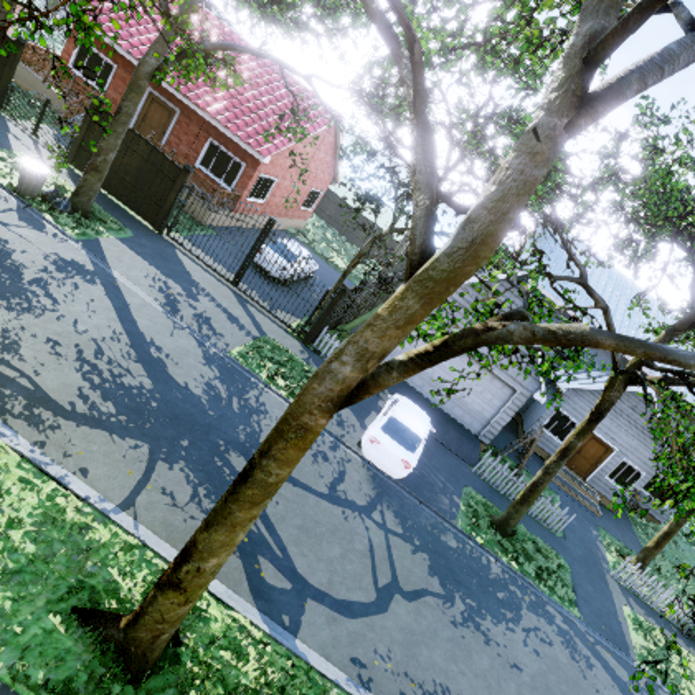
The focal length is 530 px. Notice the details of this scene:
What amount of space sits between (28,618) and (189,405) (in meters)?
6.16

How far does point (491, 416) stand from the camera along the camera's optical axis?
20.2 metres

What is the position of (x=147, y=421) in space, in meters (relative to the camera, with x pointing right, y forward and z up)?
(-4.04, 11.41, -1.59)

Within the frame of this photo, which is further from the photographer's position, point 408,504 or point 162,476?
point 408,504

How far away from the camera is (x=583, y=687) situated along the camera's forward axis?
1181 centimetres

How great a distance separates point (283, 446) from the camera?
5.64 m

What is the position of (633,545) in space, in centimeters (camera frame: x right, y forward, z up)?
(1296, 2195, -900)

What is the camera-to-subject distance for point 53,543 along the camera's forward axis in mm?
7959

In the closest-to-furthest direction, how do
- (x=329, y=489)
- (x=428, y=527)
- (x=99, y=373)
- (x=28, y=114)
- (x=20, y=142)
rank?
(x=99, y=373) → (x=329, y=489) → (x=428, y=527) → (x=20, y=142) → (x=28, y=114)

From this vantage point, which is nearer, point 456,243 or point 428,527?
point 456,243

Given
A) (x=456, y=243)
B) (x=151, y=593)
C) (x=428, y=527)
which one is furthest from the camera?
(x=428, y=527)

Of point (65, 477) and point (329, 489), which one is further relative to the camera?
point (329, 489)

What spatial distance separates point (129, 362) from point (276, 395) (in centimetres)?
413

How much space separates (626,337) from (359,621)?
7655 millimetres

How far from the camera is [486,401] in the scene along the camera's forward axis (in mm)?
20107

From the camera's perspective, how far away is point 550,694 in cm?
1096

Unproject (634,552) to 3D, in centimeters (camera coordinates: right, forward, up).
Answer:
(1256, 2112, -896)

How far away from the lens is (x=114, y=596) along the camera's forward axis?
772cm

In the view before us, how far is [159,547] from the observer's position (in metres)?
8.86

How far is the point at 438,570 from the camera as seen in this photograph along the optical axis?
496 inches

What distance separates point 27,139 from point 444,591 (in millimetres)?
20433

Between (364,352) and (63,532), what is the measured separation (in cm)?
594

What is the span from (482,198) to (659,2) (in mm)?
1894
